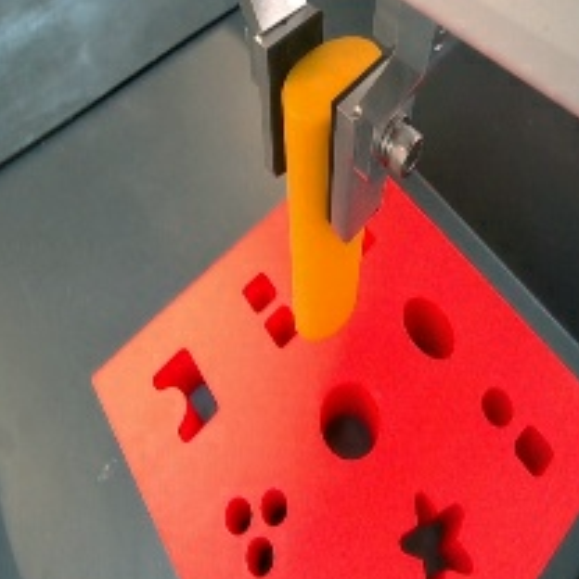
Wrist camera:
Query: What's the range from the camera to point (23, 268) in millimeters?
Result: 378 millimetres
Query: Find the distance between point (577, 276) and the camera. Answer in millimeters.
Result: 302 millimetres
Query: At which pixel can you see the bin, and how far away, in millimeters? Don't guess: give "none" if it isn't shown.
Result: none
